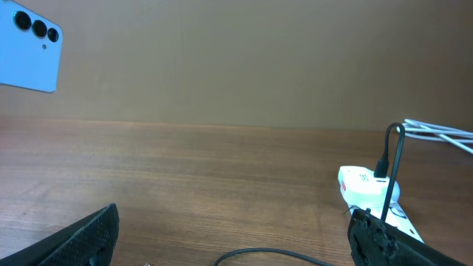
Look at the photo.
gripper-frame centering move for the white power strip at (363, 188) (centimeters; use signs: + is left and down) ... -17.2, 12.8
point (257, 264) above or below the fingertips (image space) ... below
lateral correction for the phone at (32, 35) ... left
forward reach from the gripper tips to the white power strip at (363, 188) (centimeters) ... 18.8
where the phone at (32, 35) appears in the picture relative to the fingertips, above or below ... above
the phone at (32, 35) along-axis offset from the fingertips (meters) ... 0.158
